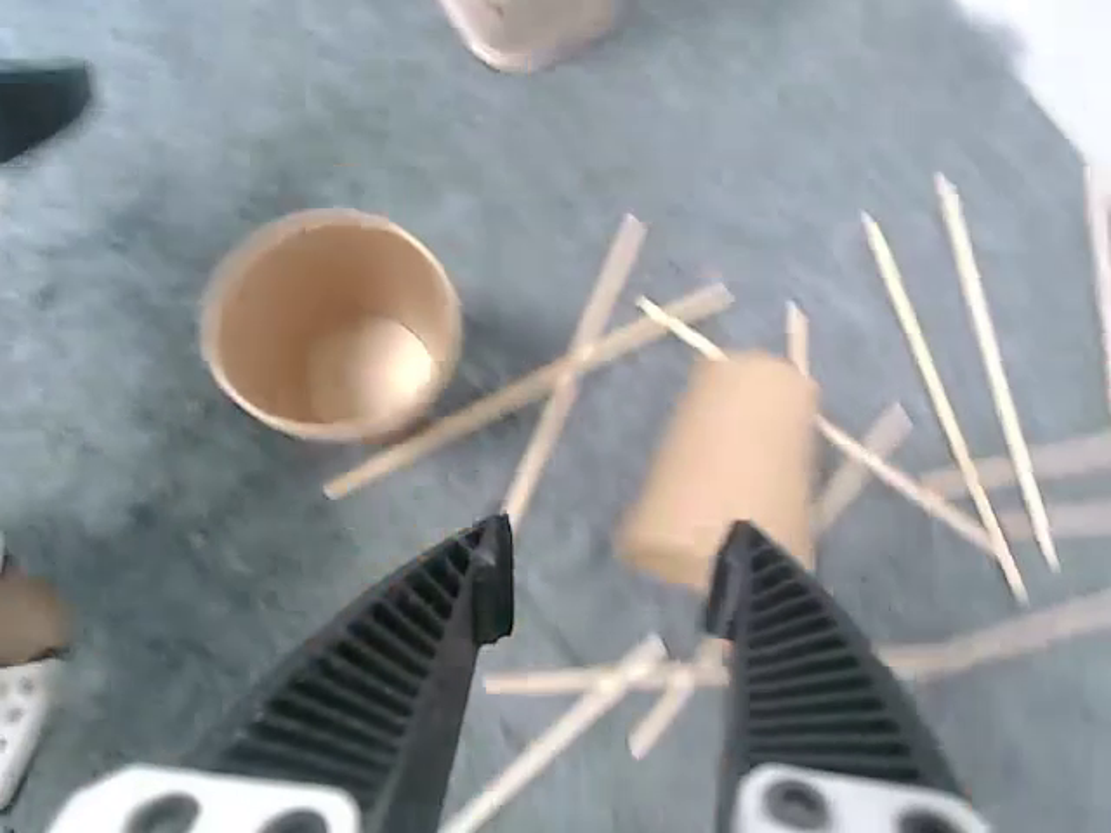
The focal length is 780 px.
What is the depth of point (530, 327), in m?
0.352
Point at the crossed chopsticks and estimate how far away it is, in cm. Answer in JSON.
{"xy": [573, 372], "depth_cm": 35.1}
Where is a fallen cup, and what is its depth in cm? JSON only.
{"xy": [721, 471], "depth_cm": 29.1}
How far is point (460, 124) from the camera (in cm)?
36.6
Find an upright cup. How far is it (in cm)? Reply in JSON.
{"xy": [332, 323], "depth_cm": 33.1}
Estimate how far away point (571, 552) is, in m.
0.334
